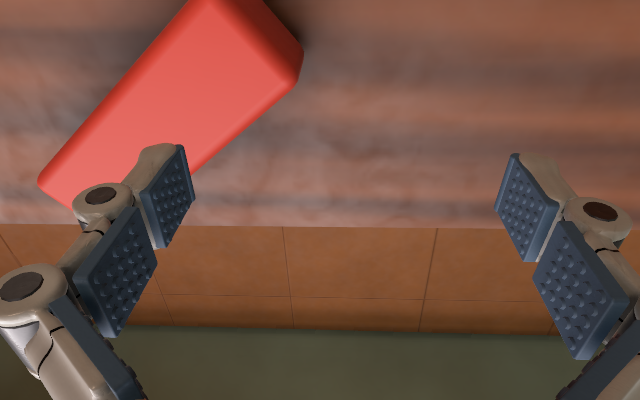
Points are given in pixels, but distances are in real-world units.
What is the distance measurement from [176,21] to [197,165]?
0.08 meters

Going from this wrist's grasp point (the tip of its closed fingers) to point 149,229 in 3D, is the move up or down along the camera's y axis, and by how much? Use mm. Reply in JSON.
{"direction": "down", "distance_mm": 17}

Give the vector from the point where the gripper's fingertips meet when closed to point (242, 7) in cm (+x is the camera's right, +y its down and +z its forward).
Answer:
(-4.3, -7.8, 4.2)

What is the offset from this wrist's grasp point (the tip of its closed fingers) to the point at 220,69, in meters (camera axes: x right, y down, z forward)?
(-0.055, -0.053, 0.052)

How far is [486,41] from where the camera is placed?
22.5 cm

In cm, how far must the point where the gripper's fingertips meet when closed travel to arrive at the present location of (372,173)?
14.5

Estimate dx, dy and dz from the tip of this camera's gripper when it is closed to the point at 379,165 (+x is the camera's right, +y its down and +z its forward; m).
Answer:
(0.033, -0.015, 0.137)

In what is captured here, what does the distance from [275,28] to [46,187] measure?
16.5 cm

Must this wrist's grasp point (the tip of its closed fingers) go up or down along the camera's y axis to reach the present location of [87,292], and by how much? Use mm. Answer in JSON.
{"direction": "down", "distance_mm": 29}

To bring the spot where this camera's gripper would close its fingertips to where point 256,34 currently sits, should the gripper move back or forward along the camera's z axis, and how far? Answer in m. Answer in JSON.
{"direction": "forward", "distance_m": 0.044}

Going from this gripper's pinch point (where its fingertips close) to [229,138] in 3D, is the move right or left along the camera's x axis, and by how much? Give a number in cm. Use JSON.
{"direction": "left", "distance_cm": 5.6}

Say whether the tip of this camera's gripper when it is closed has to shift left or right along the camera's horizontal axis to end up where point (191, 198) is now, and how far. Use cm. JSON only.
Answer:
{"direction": "left", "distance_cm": 5.4}

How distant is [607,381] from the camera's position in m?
0.07

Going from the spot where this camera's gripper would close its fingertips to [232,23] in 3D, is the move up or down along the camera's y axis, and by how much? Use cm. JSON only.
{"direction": "up", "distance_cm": 7.0}

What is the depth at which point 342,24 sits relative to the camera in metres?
0.22

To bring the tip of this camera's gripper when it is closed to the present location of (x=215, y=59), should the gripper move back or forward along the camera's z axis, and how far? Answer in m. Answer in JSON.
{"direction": "forward", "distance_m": 0.049}

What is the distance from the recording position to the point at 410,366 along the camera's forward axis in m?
1.50

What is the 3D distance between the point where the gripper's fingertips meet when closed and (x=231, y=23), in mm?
93

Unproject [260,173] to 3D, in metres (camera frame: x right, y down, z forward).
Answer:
(-0.042, -0.019, 0.286)

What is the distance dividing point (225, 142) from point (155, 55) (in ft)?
0.17
